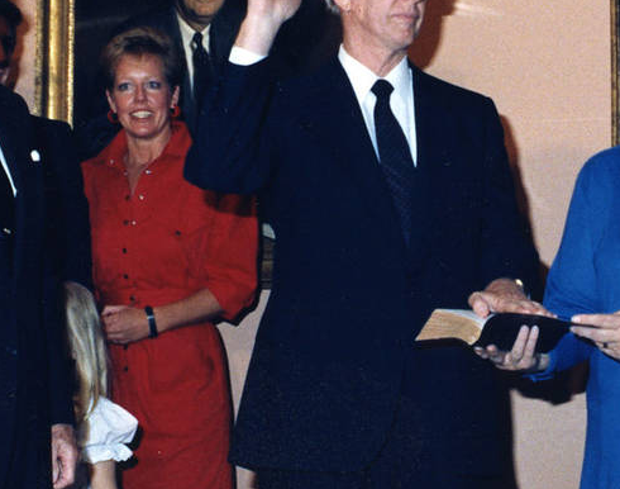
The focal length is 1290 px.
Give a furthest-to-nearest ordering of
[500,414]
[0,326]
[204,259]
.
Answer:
[204,259]
[500,414]
[0,326]

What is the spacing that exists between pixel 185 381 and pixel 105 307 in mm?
316

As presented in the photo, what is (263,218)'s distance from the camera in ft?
13.2

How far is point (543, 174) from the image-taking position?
3843 millimetres

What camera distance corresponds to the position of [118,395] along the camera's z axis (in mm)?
3758

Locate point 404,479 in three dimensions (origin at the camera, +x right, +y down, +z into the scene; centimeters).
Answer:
(20, 51, 281)

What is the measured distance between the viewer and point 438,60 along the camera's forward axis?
3.95m

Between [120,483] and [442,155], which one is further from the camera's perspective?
[120,483]

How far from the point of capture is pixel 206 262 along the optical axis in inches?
152

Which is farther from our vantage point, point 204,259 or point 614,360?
point 204,259

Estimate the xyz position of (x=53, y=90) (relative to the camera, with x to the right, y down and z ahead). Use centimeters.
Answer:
(-84, -51, 431)

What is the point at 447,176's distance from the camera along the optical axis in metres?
2.98

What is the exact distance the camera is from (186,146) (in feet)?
12.9

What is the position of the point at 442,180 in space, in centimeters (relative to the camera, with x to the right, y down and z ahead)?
(30, -15, 297)

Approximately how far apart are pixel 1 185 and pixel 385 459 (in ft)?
3.25

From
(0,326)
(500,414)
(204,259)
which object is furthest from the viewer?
(204,259)

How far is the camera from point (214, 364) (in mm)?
3823

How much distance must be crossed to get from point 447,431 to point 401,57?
90 cm

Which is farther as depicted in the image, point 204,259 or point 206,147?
point 204,259

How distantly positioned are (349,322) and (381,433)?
0.83 feet

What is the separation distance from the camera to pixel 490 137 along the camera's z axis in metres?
3.13

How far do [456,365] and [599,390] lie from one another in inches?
12.8

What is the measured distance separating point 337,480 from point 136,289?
4.06ft
